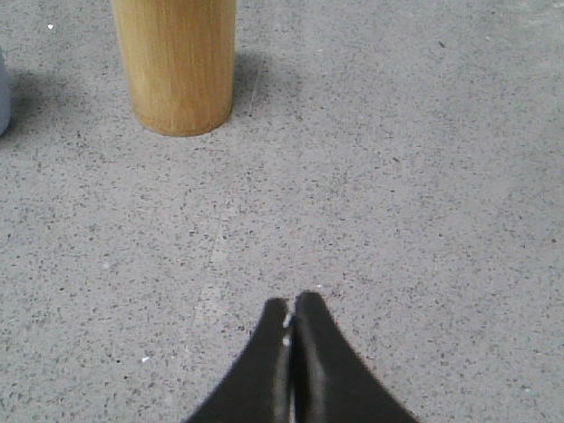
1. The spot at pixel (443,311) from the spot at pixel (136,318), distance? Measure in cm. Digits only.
18.6
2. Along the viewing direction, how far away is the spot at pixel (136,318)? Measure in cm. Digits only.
32.4
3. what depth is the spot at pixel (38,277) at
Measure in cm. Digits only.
33.5
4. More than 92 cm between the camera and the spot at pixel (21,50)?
nope
